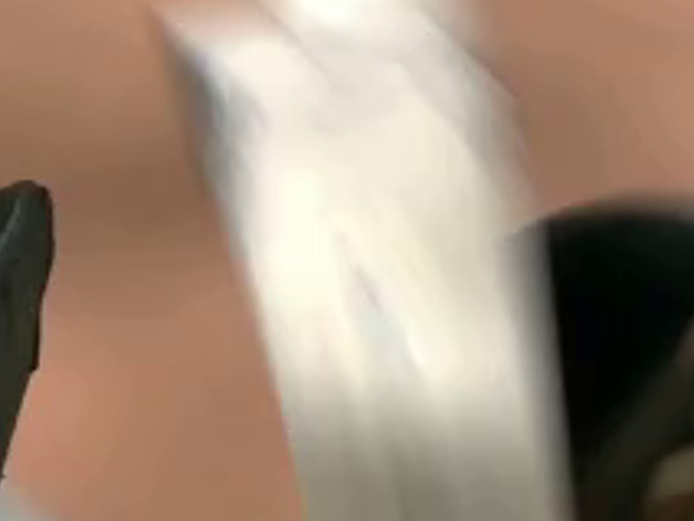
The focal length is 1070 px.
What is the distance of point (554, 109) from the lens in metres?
0.707

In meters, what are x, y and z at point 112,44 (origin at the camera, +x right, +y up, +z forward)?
(-0.177, 0.164, 0.819)

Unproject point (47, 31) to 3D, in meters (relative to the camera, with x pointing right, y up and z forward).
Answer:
(-0.232, 0.178, 0.840)

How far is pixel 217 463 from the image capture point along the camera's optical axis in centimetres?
54.9

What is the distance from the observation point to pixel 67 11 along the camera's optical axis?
855mm

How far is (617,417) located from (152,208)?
1.422 feet

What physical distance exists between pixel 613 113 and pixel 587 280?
0.390m

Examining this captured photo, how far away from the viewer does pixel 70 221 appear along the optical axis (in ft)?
2.246

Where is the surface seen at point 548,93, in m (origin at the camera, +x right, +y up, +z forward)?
(0.136, 0.112, 0.721)

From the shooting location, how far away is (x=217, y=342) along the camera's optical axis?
604 mm

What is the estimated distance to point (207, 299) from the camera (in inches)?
24.67

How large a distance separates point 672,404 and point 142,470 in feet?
1.054

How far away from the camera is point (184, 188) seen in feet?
2.282

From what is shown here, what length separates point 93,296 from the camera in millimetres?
640

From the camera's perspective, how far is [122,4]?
853 millimetres
